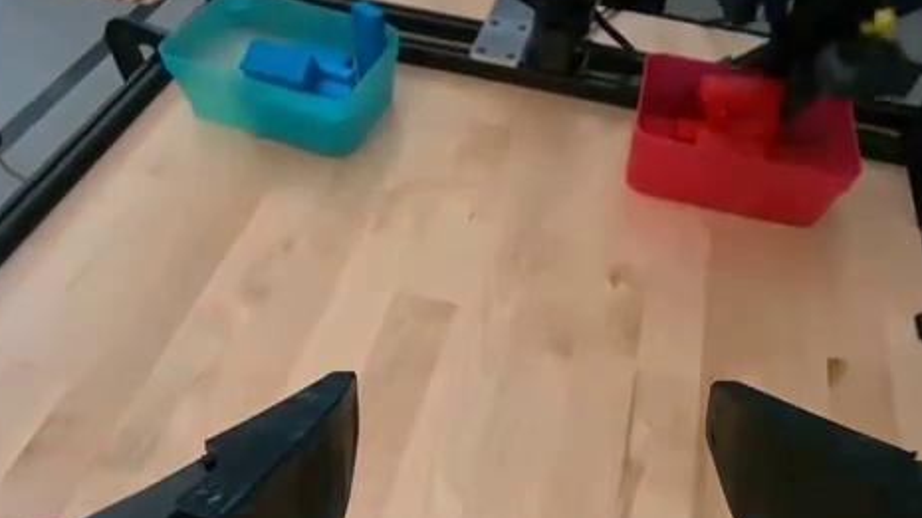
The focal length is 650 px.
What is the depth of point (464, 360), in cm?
47.4
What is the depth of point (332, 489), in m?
0.09
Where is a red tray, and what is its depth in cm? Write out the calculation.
Location: (712, 157)
Edge pixels: (638, 120), (861, 168)
Size in pixels = sqrt((861 - 638)**2 + (168 - 120)**2) = 228 px
Physical size ~ 19.9 cm
Distance = focal length * physical size / size in pixels = 650 * 19.9 / 228 = 56.7 cm
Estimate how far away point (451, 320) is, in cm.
49.4
